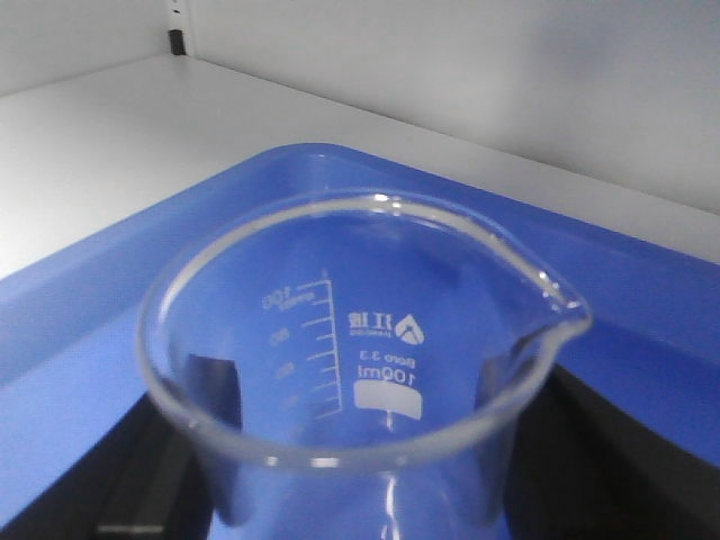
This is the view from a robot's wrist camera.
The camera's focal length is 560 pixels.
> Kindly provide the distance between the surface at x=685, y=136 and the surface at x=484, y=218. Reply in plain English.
Straight line: 0.16 m.
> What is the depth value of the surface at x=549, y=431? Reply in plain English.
About 0.08 m.
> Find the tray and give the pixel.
x=101, y=338
